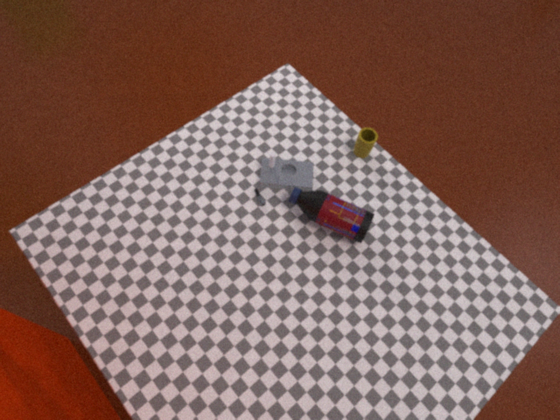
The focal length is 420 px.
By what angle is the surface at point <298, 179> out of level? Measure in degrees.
1
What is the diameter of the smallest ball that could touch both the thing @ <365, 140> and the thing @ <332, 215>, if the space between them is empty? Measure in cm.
12.3
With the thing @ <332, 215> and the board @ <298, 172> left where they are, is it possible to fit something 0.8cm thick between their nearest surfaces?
yes
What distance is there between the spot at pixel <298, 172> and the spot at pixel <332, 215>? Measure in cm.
12.4
